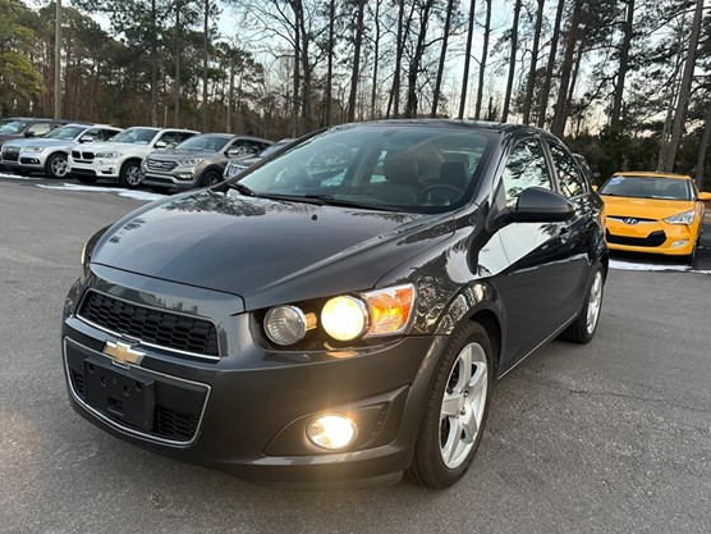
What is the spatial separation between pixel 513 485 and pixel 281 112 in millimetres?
49647

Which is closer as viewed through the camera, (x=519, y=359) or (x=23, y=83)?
(x=519, y=359)

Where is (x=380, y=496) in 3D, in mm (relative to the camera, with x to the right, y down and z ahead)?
(105, 960, 2497)

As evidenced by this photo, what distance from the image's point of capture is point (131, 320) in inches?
89.5

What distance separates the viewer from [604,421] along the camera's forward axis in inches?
133

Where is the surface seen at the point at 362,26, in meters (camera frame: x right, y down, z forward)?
(0.34, -11.76, 29.10)

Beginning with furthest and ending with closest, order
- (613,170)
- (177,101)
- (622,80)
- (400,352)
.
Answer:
(177,101) → (622,80) → (613,170) → (400,352)

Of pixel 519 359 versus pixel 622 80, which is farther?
pixel 622 80

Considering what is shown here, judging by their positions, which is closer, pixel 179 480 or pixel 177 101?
pixel 179 480

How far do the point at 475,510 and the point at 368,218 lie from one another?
4.42 ft

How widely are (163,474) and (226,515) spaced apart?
1.35 feet

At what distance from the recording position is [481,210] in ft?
9.57

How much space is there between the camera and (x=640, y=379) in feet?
13.5

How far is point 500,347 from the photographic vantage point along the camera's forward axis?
2931mm

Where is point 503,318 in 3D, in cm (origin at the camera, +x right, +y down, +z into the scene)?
(71, 25, 286)

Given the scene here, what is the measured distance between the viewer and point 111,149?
15.9 metres

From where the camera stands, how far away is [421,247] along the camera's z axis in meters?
2.47

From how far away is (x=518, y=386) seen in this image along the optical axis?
383 centimetres

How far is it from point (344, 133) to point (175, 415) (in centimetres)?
239

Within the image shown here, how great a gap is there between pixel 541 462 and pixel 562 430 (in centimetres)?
42

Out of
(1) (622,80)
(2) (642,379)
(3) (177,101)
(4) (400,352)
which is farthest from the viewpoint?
(3) (177,101)

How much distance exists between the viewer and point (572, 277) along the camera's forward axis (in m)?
4.02

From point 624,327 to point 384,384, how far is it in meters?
4.09
